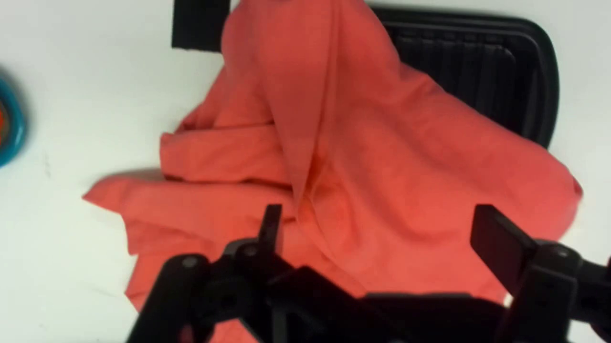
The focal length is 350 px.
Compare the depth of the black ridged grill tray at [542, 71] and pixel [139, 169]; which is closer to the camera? black ridged grill tray at [542, 71]
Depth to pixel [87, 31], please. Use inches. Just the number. 12.2
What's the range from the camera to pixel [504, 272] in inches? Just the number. 5.2
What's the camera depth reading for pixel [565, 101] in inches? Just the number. 12.0
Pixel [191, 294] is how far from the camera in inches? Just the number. 3.7
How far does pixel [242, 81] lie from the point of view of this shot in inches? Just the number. 10.7
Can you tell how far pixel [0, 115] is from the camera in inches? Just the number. 12.0
